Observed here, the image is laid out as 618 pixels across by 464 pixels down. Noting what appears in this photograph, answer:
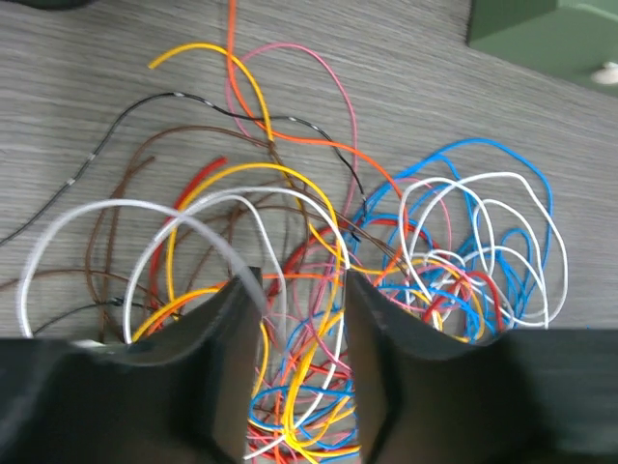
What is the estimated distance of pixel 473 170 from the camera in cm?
25.1

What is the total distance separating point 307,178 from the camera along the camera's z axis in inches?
7.45

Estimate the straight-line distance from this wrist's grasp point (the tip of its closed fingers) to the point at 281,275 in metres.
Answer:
0.051

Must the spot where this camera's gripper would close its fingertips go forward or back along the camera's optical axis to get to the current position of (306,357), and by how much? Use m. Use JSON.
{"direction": "forward", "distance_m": 0.024}

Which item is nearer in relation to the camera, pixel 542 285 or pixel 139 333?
pixel 139 333

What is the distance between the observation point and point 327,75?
20.1cm

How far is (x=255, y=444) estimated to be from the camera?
0.216 m

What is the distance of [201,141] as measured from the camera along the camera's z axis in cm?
18.1

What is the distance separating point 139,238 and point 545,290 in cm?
29.8

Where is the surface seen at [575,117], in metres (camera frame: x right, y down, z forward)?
(0.200, -0.088, 0.282)

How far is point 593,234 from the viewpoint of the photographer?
0.314 metres

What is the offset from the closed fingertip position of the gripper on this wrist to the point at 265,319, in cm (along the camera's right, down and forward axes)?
(-2.1, 2.8, 5.8)

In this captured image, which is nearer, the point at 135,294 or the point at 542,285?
the point at 135,294

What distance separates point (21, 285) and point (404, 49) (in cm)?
22.5

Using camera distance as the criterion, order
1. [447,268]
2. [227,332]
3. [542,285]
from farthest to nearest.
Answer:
[542,285], [447,268], [227,332]

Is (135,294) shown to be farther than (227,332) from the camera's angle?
Yes

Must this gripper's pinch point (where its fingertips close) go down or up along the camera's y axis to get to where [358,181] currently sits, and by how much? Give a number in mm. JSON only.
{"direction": "up", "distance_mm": 47}

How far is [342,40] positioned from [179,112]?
95 mm

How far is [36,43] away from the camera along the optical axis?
0.494 ft

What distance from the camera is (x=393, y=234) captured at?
0.230 metres

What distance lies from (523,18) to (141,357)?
23.1 centimetres

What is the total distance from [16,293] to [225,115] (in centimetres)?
12.1

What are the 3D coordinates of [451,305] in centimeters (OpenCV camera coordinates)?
(9.4, 4.8, 25.2)

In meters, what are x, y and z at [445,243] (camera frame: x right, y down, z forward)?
(0.090, 0.006, 0.250)

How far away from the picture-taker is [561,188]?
11.40 inches

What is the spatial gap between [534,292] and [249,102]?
0.257 meters

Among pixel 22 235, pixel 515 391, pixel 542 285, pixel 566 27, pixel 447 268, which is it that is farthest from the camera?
pixel 542 285
